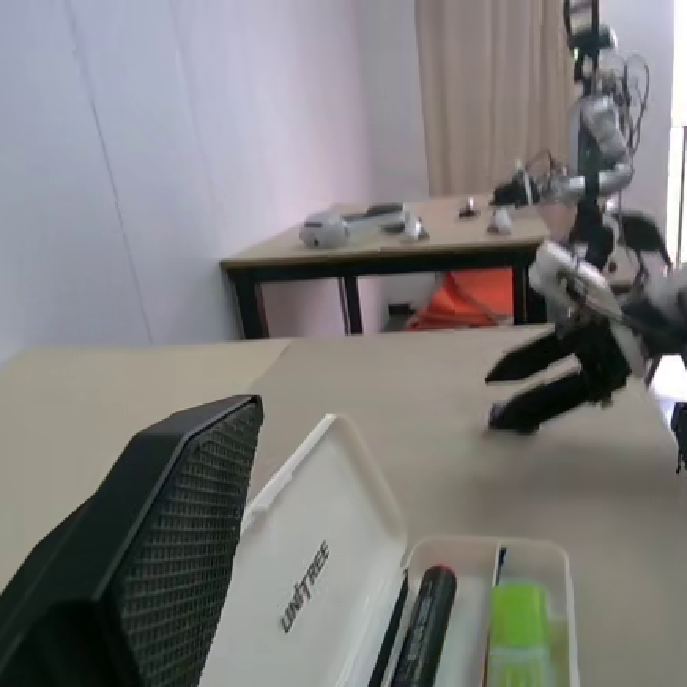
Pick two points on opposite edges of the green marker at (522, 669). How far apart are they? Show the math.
True size ~ 2.5 cm
Endpoints: (489, 671), (551, 669)
Size in the image = sqrt((551 - 489)**2 + (671 - 669)**2) = 62 px
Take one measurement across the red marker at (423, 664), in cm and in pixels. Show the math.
True size ~ 1.7 cm
Endpoints: (399, 658), (437, 669)
Size in the image = sqrt((437 - 399)**2 + (669 - 658)**2) = 40 px
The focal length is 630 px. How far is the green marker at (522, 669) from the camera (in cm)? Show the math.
Distance from the camera = focal length * true size / size in the image = 630 * 2.5 / 62 = 25.4 cm
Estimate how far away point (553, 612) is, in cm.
29.9
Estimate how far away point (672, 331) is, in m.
0.451
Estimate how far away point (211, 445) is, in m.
0.082
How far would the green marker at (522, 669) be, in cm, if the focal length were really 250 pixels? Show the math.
Distance from the camera = focal length * true size / size in the image = 250 * 2.5 / 62 = 10.1 cm
